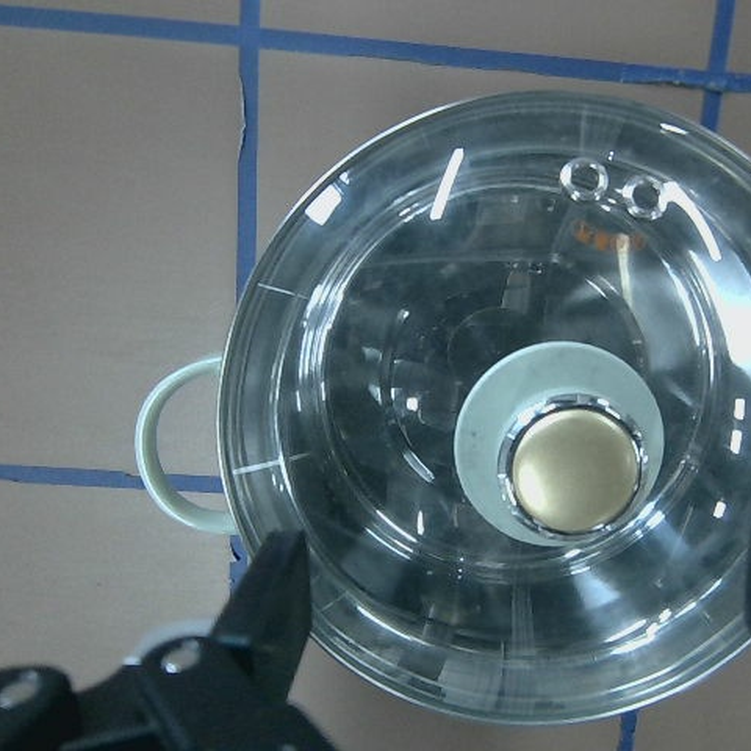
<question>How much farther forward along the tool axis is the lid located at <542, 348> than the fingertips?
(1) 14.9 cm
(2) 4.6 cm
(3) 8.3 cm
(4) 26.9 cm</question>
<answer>(3)</answer>
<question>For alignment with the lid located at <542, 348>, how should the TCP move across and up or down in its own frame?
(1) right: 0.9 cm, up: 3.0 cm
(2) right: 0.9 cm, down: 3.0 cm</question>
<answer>(1)</answer>
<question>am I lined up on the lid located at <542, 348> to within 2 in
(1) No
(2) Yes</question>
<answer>(2)</answer>
